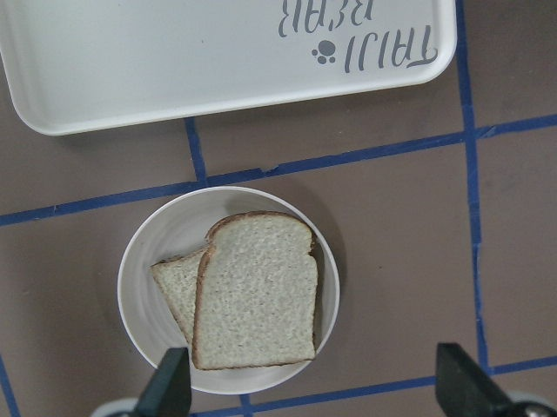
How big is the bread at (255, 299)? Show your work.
Physical size: about 13.2 cm
Endpoints: (253, 366), (258, 212)
Apparent size = sqrt((258 - 253)^2 + (366 - 212)^2) = 154 px
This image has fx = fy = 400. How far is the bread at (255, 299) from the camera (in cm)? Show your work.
Depth = focal length * physical size / apparent size = 400 * 13.2 / 154 = 34.3 cm
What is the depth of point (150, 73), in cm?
34.7
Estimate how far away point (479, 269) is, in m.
0.385
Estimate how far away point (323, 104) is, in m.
0.356
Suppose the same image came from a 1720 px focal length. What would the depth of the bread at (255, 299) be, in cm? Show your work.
Depth = focal length * physical size / apparent size = 1720 * 13.2 / 154 = 147.4 cm
